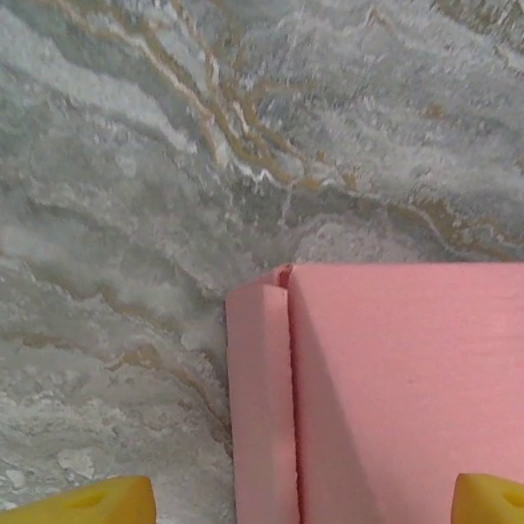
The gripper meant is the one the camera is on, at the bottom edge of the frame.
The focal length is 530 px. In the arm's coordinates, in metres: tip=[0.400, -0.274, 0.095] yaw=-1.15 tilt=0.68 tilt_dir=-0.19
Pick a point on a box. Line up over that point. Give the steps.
Box: pixel (490, 403)
Where the gripper would land: (200, 443)
Offset right in the image ≈ 0.055 m
Offset up in the image ≈ 0.015 m
Image right, in the arm's axes = (cos(yaw), sin(yaw)) = (cos(-1.15), sin(-1.15)) = (0.408, -0.913)
Image up, in the arm's axes = (-sin(yaw), cos(yaw)) = (0.913, 0.408)
Move = offset right × image right + offset up × image up = 0.055 × (0.408, -0.913) + 0.015 × (0.913, 0.408) = (0.036, -0.044) m
Goal = tip + move = (0.400, -0.274) + (0.036, -0.044) = (0.436, -0.318) m
Length of the move = √(0.036² + (-0.044)²) = 0.057 m
Lined up before the move (within 0.02 m)? 0.057 ≥ 0.02, so no
